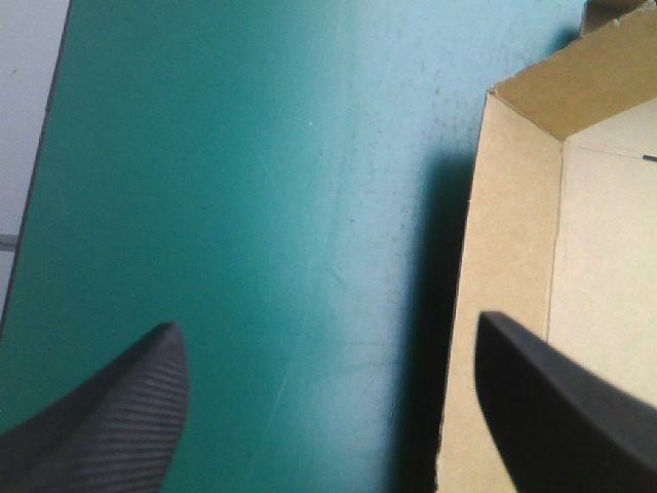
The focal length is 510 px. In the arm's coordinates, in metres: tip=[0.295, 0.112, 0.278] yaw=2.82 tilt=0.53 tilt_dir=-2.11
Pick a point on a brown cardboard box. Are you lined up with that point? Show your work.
Brown cardboard box: pixel (559, 247)
Spot straight below the gripper: (286, 319)
Offset right in the image ~ 0.191 m
Offset up in the image ~ 0.045 m
Image right, in the arm's axes = (cos(yaw), sin(yaw)) = (cos(2.82), sin(2.82)) = (-0.949, 0.316)
Image up, in the arm's axes = (-sin(yaw), cos(yaw)) = (-0.316, -0.949)
Move = offset right * image right + offset up * image up = 0.191 * (-0.949, 0.316) + 0.045 * (-0.316, -0.949) = (-0.195, 0.018) m
Target = tip + move = (0.295, 0.112) + (-0.195, 0.018) = (0.100, 0.130) m
Distance to move = sqrt((-0.195)**2 + 0.018**2) = 0.196 m
Lined up (within 0.02 m)? 0.196 >= 0.02, so no
